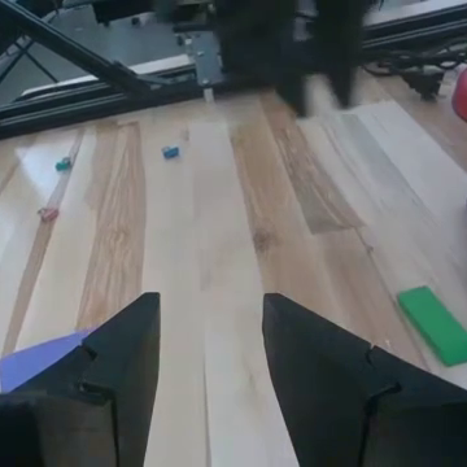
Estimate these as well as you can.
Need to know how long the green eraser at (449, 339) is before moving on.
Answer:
0.049 m
